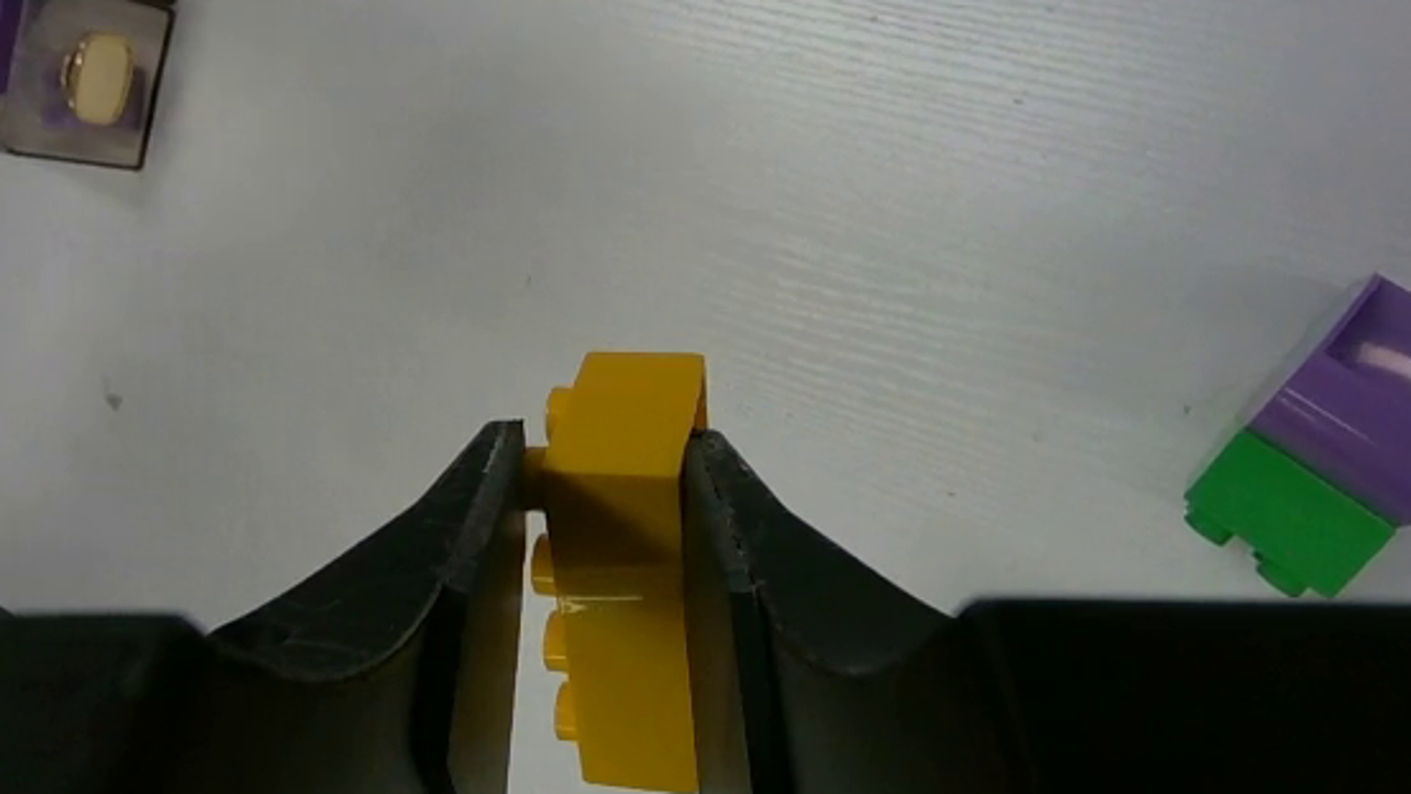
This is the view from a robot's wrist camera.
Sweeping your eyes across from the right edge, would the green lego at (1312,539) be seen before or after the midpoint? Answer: before
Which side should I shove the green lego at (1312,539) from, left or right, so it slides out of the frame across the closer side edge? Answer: left
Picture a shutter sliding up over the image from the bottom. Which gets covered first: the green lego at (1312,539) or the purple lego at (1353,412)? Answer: the green lego
